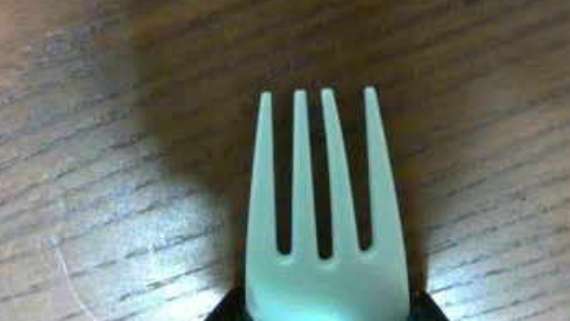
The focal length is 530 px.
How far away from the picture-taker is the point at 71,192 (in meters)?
0.091

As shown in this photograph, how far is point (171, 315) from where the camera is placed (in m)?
0.101

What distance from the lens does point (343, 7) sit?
7.3cm

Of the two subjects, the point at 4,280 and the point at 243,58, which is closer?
the point at 243,58

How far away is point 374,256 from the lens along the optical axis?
8.5 cm

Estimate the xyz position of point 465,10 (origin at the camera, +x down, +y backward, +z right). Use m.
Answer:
(-0.021, -0.072, 0.026)

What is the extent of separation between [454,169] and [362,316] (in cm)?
2.8

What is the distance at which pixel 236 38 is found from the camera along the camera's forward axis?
7.7cm

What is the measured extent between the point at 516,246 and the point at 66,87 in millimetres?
77

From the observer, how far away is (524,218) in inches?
3.39

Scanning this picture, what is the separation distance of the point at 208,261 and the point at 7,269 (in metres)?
0.036

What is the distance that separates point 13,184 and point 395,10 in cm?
6.7

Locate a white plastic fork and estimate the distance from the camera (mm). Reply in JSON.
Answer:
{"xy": [326, 292], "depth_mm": 86}

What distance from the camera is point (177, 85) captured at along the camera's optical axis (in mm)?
81

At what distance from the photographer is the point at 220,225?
91 millimetres

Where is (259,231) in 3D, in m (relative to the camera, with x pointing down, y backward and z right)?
(0.011, -0.087, -0.004)
